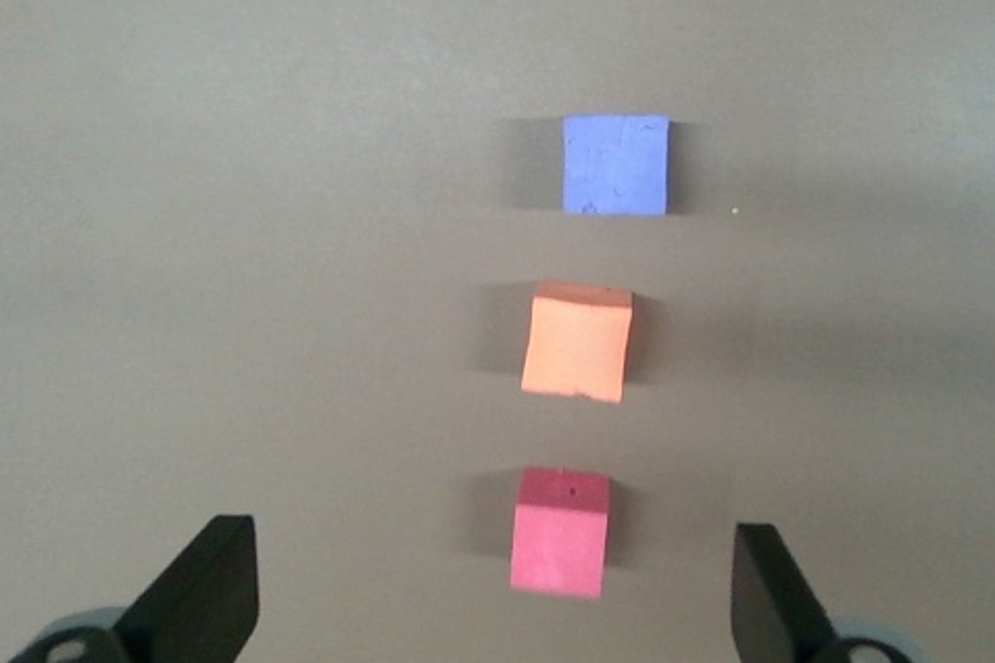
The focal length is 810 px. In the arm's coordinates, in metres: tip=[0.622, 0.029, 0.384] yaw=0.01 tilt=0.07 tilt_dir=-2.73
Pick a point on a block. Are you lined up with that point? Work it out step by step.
Block: pixel (578, 322)
Going straight down, the gripper lands at: (569, 295)
Offset right in the image ≈ 0.006 m
Offset up in the image ≈ -0.015 m
Image right, in the arm's axes = (cos(yaw), sin(yaw)) = (cos(0.01), sin(0.01)) = (1.000, 0.010)
Image up, in the arm's axes = (-sin(yaw), cos(yaw)) = (-0.010, 1.000)
Move = offset right * image right + offset up * image up = 0.006 * (1.000, 0.010) + (-0.015) * (-0.010, 1.000) = (0.006, -0.015) m
Target = tip + move = (0.622, 0.029) + (0.006, -0.015) = (0.628, 0.014) m
Distance to move = sqrt(0.006^2 + (-0.015)^2) = 0.016 m
Lined up (within 0.02 m)? 0.016 < 0.02, so yes
